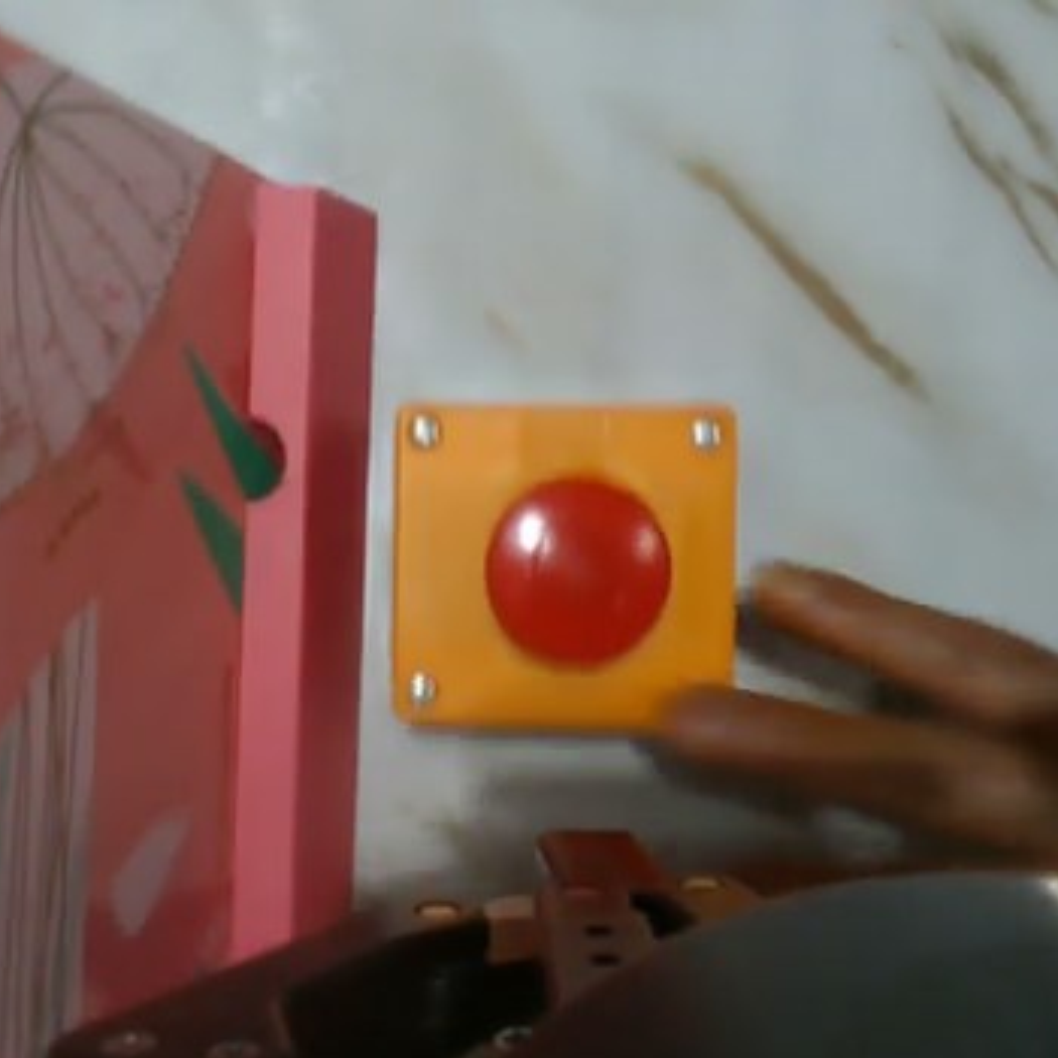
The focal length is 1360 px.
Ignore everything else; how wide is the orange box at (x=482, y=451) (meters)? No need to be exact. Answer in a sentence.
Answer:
Side to side, the width of the orange box at (x=482, y=451) is about 0.08 m.
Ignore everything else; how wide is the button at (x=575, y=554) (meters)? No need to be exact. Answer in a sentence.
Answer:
Side to side, the width of the button at (x=575, y=554) is about 0.04 m.
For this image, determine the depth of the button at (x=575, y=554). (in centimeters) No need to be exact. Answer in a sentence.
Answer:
The button at (x=575, y=554) is at a depth of 30 cm.
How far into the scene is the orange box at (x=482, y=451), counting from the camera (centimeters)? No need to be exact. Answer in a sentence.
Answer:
The estimated depth of the orange box at (x=482, y=451) from the camera is 31 cm.
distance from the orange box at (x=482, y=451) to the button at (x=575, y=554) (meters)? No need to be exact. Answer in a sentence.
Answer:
Measured point to point, the orange box at (x=482, y=451) and the button at (x=575, y=554) are 0.03 m apart.
